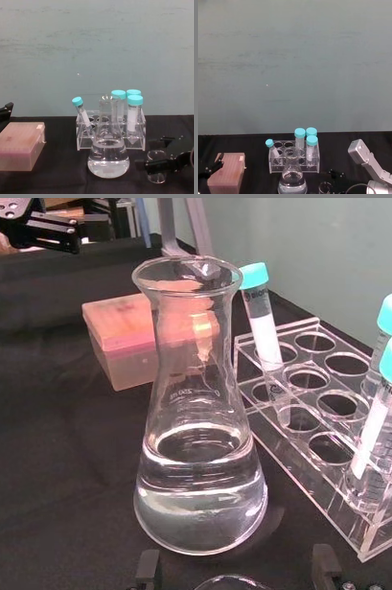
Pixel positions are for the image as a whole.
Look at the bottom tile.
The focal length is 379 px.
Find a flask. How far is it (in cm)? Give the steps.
Pixel: (200, 437)
Edge pixels: (198, 256), (201, 554)
Span in pixels = √((201 − 198)² + (554 − 256)²) = 298 px
True span ≈ 15.7 cm
Depth = focal length × true span ÷ span in pixels = 379 × 15.7 ÷ 298 = 20.0 cm
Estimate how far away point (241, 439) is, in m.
0.19
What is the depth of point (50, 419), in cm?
31.0
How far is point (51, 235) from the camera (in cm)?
27.6
